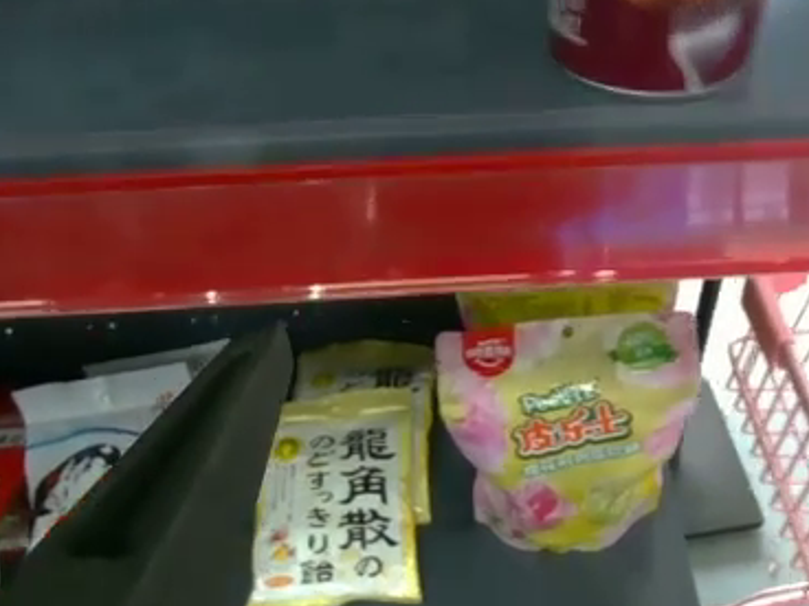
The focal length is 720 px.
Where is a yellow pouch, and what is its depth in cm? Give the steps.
Location: (572, 424)
Endpoints: (452, 436), (683, 427)
Size in the image = sqrt((683 - 452)**2 + (436 - 427)**2) = 231 px
Physical size ~ 15.6 cm
Depth = focal length * physical size / size in the image = 720 * 15.6 / 231 = 48.6 cm
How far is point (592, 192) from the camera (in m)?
0.205
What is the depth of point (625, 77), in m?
0.210
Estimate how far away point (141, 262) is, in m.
0.207
